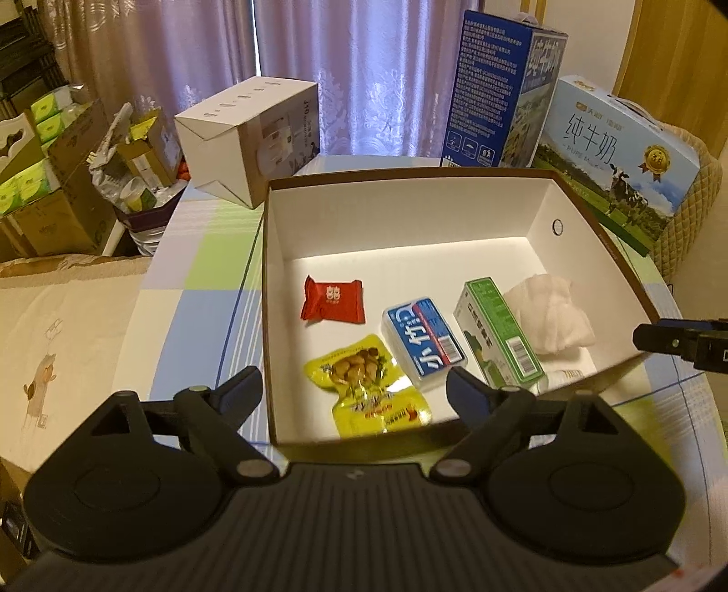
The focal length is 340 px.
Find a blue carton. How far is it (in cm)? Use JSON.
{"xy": [509, 62], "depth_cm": 30.8}
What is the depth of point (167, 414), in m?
0.082
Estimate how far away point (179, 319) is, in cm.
35.0
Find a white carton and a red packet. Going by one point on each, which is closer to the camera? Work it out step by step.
White carton: at (251, 134), depth ≈ 38.5 cm
Red packet: at (327, 301), depth ≈ 34.2 cm
Compare the depths: 34.2 < 38.5
Closer: red packet
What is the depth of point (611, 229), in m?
0.468
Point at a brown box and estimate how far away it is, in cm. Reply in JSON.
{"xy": [153, 157], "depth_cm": 76.3}
